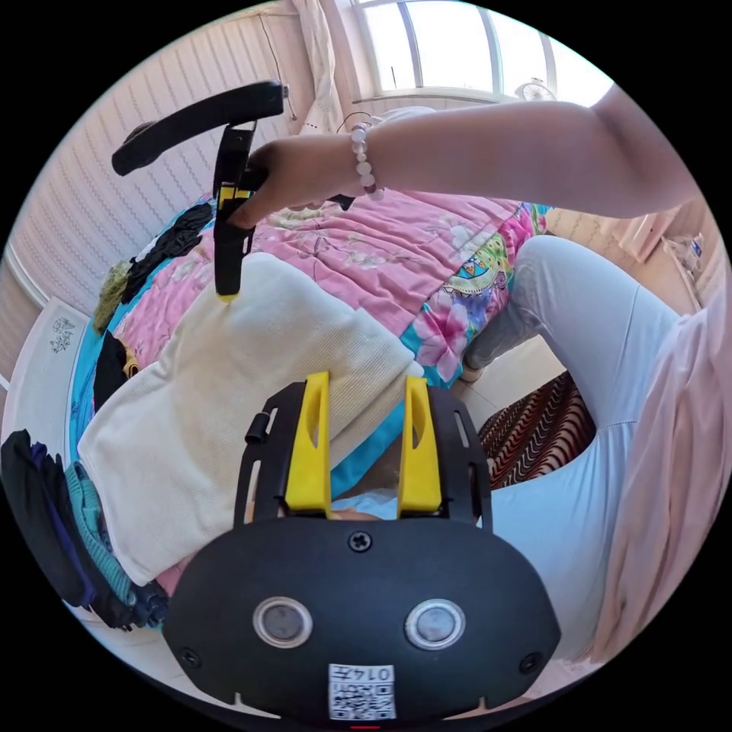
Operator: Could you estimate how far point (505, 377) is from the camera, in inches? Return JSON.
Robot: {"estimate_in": 35.3}
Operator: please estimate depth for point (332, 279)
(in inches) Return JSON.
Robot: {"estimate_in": 13.8}
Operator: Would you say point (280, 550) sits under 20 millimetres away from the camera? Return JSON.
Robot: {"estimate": false}
